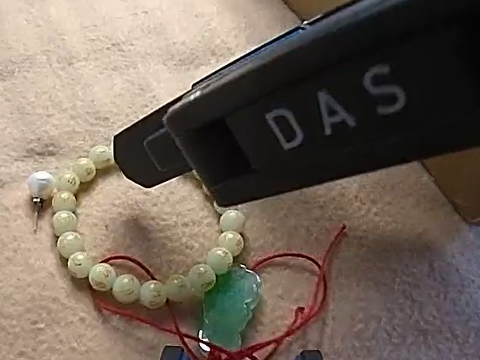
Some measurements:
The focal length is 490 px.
**Question:** How wide does the hand have to open to take the green pendant? [cm]
**Answer:** 1.4cm

**Question:** distance from camera to the green pendant? [cm]
**Answer:** 13.9cm

